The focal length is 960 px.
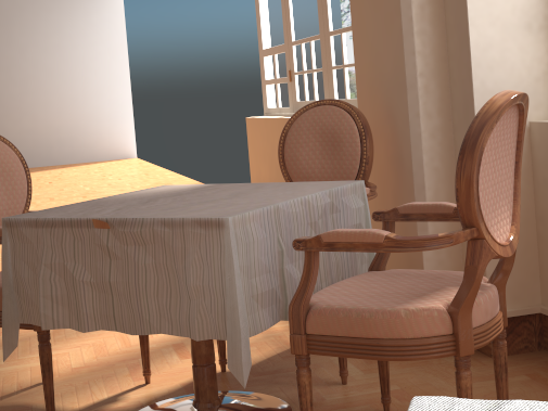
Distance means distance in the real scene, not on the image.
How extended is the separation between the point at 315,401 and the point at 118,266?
2.87 feet

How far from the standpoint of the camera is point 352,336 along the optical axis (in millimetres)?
2381

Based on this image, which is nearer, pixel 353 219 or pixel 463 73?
pixel 353 219

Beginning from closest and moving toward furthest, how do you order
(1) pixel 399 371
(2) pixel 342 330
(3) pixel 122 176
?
(2) pixel 342 330
(1) pixel 399 371
(3) pixel 122 176

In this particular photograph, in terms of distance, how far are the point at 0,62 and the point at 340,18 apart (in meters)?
12.4

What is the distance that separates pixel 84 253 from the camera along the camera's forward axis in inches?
102

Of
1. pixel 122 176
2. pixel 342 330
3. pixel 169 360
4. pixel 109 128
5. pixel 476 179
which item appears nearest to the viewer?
pixel 476 179

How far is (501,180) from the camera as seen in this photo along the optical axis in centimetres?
245

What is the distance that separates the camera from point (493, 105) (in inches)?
89.1

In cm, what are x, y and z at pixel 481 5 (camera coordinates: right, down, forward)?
(70, -68, 325)

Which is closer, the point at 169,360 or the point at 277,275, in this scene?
the point at 277,275

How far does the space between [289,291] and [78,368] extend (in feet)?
4.50

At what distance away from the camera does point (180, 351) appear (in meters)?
3.77

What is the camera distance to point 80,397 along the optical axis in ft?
10.8

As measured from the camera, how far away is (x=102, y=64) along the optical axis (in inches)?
678

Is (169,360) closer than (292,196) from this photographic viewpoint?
No

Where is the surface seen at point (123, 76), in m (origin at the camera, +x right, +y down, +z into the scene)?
(-2.75, -2.35, 17.35)

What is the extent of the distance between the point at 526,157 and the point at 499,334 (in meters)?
1.02

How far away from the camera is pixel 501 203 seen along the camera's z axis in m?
2.45

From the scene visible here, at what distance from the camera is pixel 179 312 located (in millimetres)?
2453

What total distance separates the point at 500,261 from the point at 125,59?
1538cm

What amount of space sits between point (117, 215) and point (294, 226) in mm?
475

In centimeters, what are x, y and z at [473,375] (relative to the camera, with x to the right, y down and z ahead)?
(65, 55, 320)
